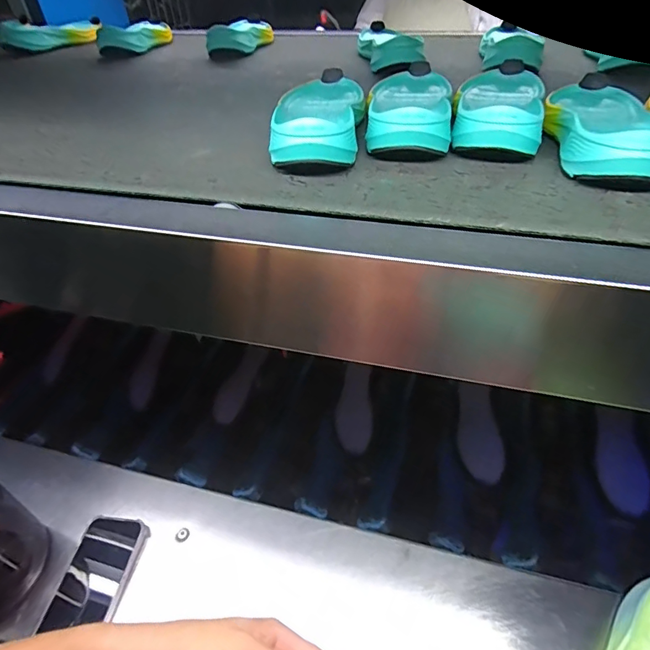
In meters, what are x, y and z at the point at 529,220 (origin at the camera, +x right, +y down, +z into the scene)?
(0.140, -0.071, 0.295)

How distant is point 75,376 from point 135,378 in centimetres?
16.0

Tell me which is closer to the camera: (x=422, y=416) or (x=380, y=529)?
(x=380, y=529)

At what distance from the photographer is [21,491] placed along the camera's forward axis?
0.603m

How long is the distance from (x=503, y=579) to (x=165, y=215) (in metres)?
0.527

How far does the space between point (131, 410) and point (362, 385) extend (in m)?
0.410

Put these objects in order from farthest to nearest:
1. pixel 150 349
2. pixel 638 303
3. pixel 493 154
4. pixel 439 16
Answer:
pixel 439 16, pixel 150 349, pixel 638 303, pixel 493 154

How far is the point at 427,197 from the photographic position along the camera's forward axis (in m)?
0.325

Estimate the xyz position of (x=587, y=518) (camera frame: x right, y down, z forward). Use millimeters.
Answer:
(373, 274, 613)

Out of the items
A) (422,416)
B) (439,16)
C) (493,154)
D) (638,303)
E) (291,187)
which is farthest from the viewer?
(439,16)

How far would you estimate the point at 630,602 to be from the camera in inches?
18.09

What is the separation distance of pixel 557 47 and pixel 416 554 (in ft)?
2.528

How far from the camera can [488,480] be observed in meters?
0.630

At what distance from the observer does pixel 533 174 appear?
1.149 feet

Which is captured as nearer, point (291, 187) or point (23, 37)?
point (291, 187)

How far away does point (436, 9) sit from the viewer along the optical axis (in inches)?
43.88

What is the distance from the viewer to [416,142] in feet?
1.201

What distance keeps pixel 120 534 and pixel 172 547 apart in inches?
2.77

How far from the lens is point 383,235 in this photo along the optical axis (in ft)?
0.914

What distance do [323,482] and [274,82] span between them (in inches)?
23.88

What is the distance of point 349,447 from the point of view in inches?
26.96

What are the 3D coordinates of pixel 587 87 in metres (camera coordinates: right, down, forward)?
(0.284, -0.258, 0.469)

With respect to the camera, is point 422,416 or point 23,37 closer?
point 422,416
